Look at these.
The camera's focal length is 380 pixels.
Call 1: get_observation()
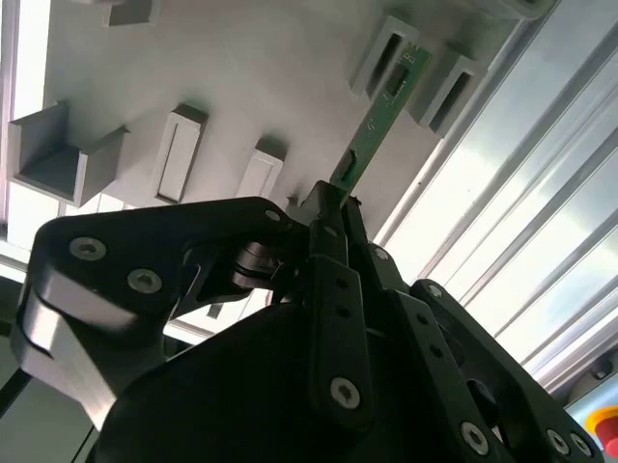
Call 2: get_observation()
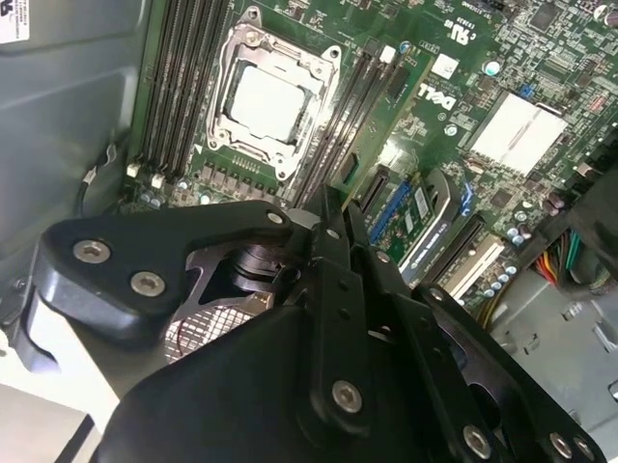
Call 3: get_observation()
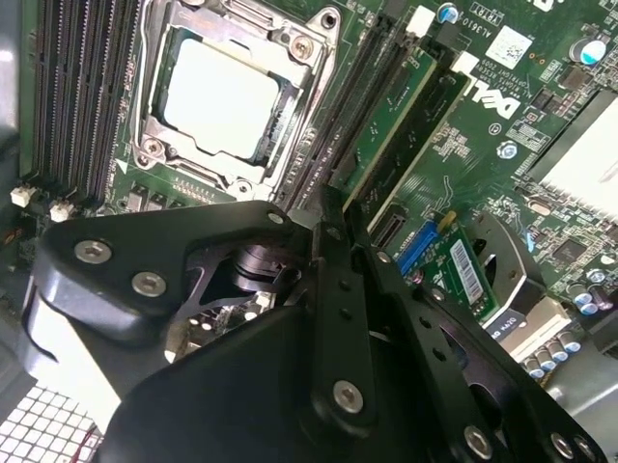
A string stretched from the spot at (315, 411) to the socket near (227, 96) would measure 13.5 centimeters.
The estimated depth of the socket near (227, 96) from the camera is 16.0 centimeters.
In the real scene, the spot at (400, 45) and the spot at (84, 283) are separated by 13.6 centimeters, point to point.
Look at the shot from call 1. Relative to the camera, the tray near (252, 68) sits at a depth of 19.3 centimeters.
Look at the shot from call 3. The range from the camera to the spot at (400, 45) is 14.7 centimeters.
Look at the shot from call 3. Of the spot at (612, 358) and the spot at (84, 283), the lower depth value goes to the spot at (84, 283).
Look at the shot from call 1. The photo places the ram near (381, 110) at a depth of 15.5 centimeters.
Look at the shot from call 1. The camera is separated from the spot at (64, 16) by 18.5 centimeters.
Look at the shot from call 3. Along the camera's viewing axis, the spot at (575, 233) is 18.4 centimeters out.
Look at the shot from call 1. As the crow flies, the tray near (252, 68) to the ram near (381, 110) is 7.7 centimeters.
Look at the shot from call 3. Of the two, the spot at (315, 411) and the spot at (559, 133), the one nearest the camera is the spot at (315, 411).
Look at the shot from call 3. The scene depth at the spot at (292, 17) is 14.5 centimeters.
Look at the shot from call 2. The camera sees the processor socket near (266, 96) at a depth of 25.6 centimeters.
